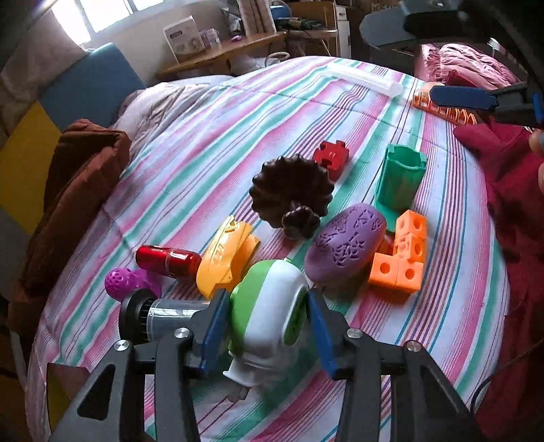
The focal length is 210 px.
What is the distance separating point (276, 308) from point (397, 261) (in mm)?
91

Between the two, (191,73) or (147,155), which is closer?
(147,155)

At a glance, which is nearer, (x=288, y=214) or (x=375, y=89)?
(x=288, y=214)

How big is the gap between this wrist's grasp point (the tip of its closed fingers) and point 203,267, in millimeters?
53

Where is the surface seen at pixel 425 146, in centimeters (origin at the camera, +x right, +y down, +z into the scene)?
(20.2, -11.6, 19.2)

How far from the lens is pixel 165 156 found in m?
0.276

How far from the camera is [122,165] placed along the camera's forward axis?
0.254 metres

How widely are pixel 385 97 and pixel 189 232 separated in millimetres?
369

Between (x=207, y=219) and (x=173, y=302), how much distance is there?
0.097 meters

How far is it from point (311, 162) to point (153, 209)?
0.191 metres

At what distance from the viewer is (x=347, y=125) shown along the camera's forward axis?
0.761ft

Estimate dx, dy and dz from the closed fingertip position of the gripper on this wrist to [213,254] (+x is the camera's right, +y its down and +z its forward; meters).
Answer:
(-0.040, -0.022, 0.023)

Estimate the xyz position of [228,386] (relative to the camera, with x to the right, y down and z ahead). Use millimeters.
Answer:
(-29, 111, 125)

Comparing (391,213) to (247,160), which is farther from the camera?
(247,160)

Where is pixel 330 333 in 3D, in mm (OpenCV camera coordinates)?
(26, 39, 77)

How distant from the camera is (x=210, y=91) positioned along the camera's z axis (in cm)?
35.4

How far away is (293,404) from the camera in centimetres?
11.1

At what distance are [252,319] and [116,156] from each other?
0.980 ft

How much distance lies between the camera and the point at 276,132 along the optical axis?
0.247 metres

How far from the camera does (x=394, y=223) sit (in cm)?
15.2

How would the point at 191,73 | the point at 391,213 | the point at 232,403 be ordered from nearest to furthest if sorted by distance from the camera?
the point at 232,403, the point at 391,213, the point at 191,73

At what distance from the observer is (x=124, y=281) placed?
0.148 meters

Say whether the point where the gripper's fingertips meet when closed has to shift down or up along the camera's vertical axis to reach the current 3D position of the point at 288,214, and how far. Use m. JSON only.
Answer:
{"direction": "up", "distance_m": 0.049}

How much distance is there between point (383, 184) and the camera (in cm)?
14.7

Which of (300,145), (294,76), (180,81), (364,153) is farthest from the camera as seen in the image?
(180,81)

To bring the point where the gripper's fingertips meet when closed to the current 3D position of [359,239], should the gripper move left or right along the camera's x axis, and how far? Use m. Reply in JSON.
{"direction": "right", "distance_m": 0.063}

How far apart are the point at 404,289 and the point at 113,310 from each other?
10.66 inches
